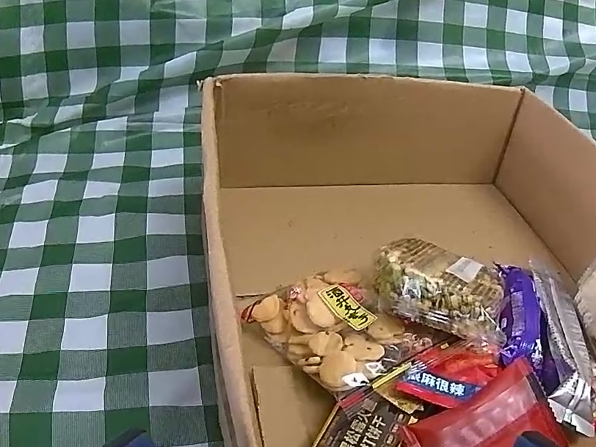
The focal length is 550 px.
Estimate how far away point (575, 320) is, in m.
0.355
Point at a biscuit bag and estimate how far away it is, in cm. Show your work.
Pixel: (326, 324)
Edges: (303, 371), (369, 290)
Size in pixels = sqrt((369 - 303)^2 + (371 - 290)^2) = 104 px
True size: about 6.3 cm
Distance from the camera = focal length * true size / size in pixels = 550 * 6.3 / 104 = 33.3 cm
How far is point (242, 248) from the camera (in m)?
0.399
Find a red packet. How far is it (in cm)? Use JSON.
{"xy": [469, 440], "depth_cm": 26.6}
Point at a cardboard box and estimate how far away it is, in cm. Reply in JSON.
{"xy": [318, 169], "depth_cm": 46.0}
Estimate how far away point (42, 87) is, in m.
0.531
